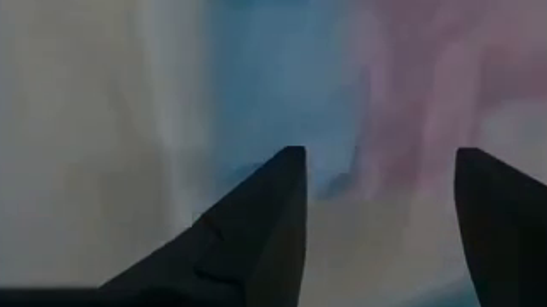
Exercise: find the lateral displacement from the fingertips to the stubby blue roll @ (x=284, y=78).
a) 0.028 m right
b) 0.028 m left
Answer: b) 0.028 m left
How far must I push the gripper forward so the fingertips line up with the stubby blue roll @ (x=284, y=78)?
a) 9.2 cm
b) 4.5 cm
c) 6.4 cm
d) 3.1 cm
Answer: a) 9.2 cm
